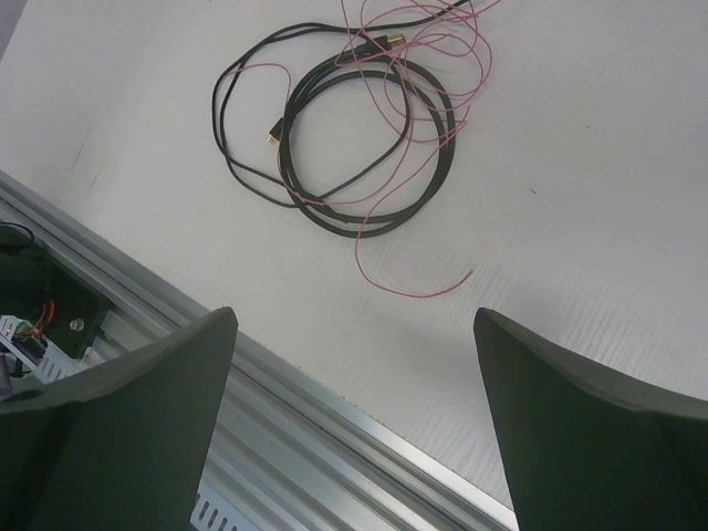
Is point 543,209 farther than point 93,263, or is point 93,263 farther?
point 93,263

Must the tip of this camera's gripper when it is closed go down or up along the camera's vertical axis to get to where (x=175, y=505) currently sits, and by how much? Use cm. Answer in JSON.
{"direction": "down", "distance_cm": 3.9}

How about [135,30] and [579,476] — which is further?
[135,30]

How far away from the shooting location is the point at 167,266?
1.364 ft

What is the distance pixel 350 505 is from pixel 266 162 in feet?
0.962

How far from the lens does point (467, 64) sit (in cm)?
33.5

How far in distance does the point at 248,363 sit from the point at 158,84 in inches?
12.15

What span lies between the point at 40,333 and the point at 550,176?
511 millimetres

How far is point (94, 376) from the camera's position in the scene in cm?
8.8

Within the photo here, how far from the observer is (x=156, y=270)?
420 millimetres

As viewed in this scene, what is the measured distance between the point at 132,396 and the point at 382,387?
26.1 cm

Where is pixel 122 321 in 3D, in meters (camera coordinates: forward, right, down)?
(0.428, -0.233, 0.050)

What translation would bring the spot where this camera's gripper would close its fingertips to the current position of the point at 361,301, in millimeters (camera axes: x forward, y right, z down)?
(192, 6, 6)

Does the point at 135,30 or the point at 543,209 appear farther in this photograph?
the point at 135,30

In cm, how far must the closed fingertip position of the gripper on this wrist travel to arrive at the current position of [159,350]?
6.5

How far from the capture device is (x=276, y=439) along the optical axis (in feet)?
1.158

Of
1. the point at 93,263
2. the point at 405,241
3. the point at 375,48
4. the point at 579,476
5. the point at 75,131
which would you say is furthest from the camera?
the point at 75,131

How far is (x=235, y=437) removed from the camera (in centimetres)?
36.6

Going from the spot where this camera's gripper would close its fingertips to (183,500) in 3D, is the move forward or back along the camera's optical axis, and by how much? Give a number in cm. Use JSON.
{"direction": "back", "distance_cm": 4.2}

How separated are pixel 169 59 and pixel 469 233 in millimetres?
364

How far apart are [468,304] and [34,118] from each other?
555mm

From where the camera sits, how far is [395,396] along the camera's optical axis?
1.061 ft

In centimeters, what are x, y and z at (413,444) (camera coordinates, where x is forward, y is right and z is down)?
(31.5, 4.2, 12.7)

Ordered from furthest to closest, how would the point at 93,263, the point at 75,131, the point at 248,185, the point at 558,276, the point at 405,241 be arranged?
1. the point at 75,131
2. the point at 93,263
3. the point at 248,185
4. the point at 405,241
5. the point at 558,276

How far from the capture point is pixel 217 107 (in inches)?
16.42

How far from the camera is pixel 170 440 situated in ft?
0.328

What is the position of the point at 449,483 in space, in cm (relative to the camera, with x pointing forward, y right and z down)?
(30.4, 6.7, 15.1)
